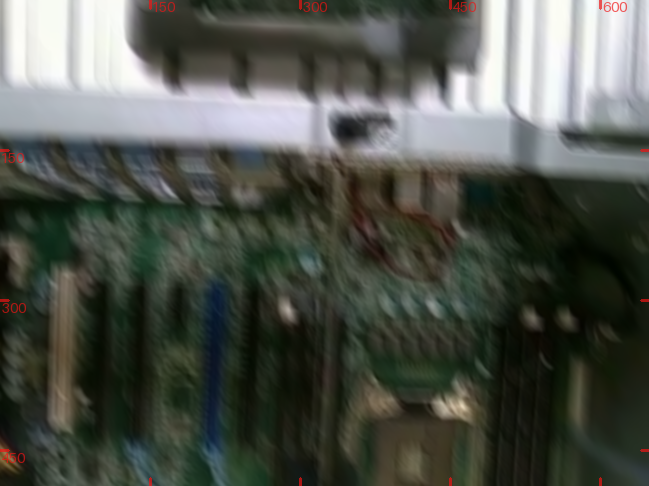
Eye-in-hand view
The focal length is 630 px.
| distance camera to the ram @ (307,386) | 35.0 centimeters. |
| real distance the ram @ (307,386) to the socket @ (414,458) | 7.6 centimeters. |
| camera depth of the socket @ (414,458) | 36.0 centimeters. |
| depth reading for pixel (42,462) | 33.2 centimeters. |
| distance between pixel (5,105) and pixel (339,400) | 23.5 centimeters. |
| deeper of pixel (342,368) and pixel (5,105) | Pixel (342,368). |
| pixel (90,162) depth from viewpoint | 23.8 centimeters. |
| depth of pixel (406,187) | 33.6 centimeters. |
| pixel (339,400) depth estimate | 35.4 centimeters. |
